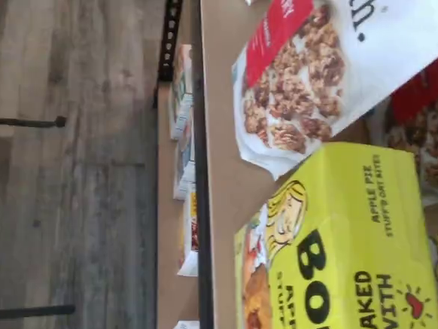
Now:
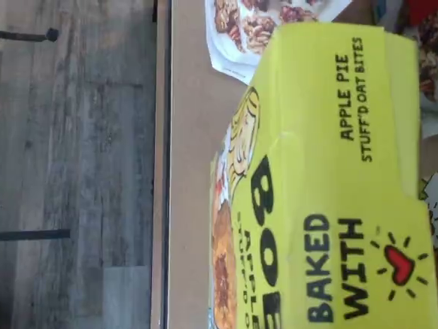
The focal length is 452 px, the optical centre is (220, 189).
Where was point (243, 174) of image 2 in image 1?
[287, 243]
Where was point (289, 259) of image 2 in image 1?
[345, 299]
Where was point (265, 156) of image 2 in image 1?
[315, 229]
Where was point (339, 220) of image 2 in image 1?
[377, 276]
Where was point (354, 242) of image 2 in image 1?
[387, 290]
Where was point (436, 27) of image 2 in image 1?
[417, 126]
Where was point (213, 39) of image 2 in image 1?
[243, 137]
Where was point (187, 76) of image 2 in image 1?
[221, 165]
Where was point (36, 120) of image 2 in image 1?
[44, 199]
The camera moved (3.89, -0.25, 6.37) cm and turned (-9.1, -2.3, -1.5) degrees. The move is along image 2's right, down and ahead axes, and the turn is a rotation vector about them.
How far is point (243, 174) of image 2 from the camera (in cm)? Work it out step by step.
Same point in image 1: (287, 243)
Lens distortion: small
Without the rotation = (287, 243) rotated by (9.1, 2.3, 1.5) degrees = (305, 173)
Parallax in x = 305 - 243 = 62 px
Pixels from centre = 305 - 220 = 85 px
Depth = (focal length · move right - pixels from centre · move ahead) / parallax = (452 · 3.89 - 85 · 6.37) / 62 = (1758.28 - 541.45) / 62 = 1216.83 / 62 = 19.6 cm
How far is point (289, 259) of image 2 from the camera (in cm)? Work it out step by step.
Same point in image 1: (345, 299)
Lens distortion: small
Without the rotation = (345, 299) rotated by (9.1, 2.3, 1.5) degrees = (359, 229)
Parallax in x = 359 - 289 = 70 px
Pixels from centre = 359 - 220 = 139 px
Depth = (focal length · move right - pixels from centre · move ahead) / parallax = (452 · 3.89 - 139 · 6.37) / 70 = (1758.28 - 885.43) / 70 = 872.85 / 70 = 12.5 cm
